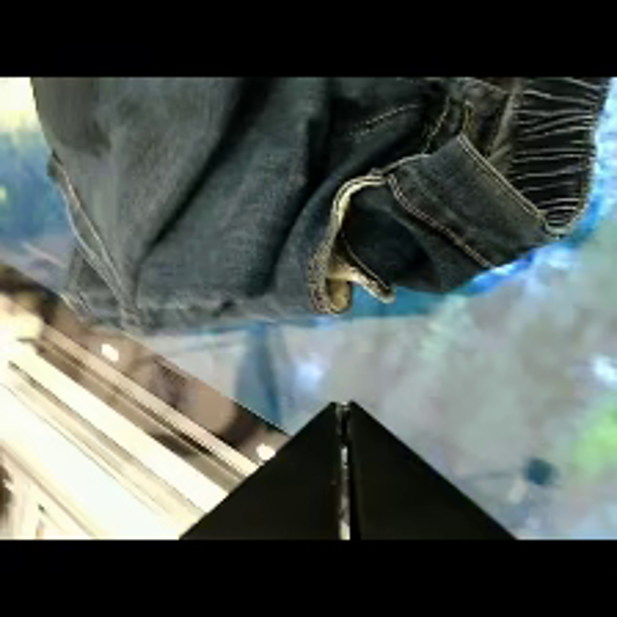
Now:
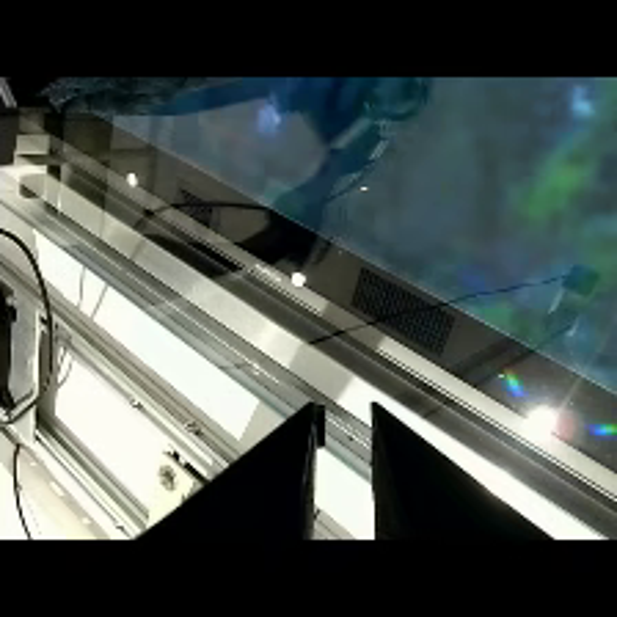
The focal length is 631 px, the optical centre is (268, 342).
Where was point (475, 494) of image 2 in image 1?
on the gripper
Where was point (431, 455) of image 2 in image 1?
on the gripper
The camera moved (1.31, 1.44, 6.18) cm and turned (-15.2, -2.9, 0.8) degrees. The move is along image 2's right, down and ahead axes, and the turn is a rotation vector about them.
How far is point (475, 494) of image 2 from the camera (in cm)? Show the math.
Same point in image 1: it moves with the camera, so can't triangulate
Estimated depth: about 11.2 cm
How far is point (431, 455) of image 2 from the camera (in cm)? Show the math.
Same point in image 1: it moves with the camera, so can't triangulate
Estimated depth: about 12.9 cm
